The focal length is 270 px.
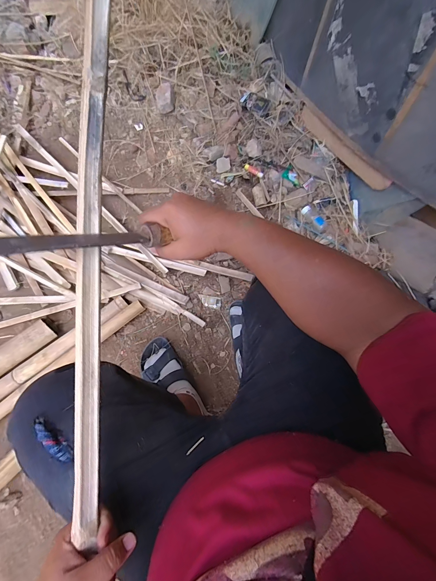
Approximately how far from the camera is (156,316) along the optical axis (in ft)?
2.658

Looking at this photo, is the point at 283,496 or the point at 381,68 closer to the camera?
the point at 283,496

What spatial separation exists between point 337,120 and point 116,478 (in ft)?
3.456

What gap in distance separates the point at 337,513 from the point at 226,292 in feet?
2.170

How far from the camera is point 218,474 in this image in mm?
327

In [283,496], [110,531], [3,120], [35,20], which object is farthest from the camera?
[35,20]

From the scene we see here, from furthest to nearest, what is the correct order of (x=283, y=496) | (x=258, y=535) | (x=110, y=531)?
(x=110, y=531) > (x=283, y=496) > (x=258, y=535)

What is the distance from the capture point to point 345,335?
319mm

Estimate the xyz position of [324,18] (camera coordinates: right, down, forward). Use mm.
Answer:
(322, -819, 801)

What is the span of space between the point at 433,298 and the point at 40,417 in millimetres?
1028

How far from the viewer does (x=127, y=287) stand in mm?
813

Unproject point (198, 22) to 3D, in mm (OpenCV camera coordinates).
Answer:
(-80, -1082, 1072)

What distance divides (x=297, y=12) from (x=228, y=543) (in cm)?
136.3

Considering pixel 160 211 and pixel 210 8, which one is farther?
pixel 210 8

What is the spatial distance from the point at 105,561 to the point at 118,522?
7.5 centimetres

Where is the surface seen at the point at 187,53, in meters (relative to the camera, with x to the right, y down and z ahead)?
(-0.123, -0.953, 1.071)

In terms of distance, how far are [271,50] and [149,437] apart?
1362 millimetres

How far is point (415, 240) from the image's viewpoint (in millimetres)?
790

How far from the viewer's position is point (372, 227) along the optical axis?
0.858 metres

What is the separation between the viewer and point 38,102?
1.057 m

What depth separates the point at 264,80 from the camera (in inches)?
39.64

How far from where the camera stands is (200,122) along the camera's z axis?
3.322 feet

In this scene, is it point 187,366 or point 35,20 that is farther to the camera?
point 35,20
